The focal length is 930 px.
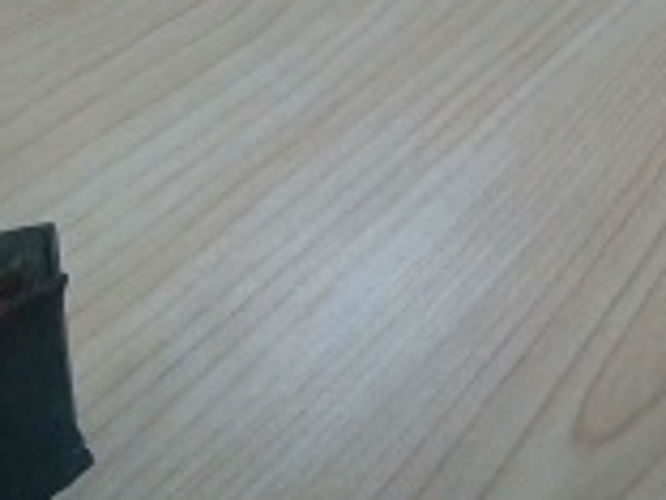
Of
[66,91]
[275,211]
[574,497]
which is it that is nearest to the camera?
[574,497]

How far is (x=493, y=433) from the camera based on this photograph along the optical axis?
0.466 feet

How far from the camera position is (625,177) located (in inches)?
6.89

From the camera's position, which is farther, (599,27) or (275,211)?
(599,27)

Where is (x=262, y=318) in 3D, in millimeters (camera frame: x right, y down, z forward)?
(-12, 12, 157)

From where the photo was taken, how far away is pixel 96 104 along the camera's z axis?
19.4cm

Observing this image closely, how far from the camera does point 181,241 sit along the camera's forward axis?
169 millimetres

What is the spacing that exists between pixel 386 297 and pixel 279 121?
0.160 ft

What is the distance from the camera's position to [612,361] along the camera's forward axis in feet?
0.490

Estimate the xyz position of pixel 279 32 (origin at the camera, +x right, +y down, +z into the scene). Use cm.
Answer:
(-1.2, -4.9, 20.7)

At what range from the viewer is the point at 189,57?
0.665 ft

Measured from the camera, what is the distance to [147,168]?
181 millimetres

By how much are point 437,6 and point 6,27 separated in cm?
9.8

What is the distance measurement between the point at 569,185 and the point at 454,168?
2.2 cm

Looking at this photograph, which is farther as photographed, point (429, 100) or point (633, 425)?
point (429, 100)

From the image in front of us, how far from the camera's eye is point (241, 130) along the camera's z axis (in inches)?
7.38

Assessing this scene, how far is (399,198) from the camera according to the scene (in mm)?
174

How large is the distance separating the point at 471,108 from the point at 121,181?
0.071 meters

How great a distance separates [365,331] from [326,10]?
8.9 cm

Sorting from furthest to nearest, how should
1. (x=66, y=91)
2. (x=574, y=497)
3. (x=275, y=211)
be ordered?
(x=66, y=91), (x=275, y=211), (x=574, y=497)

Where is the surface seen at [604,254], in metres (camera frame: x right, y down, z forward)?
(0.049, 0.001, 0.164)

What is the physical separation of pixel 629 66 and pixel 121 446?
5.12 inches

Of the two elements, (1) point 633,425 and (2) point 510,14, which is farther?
(2) point 510,14
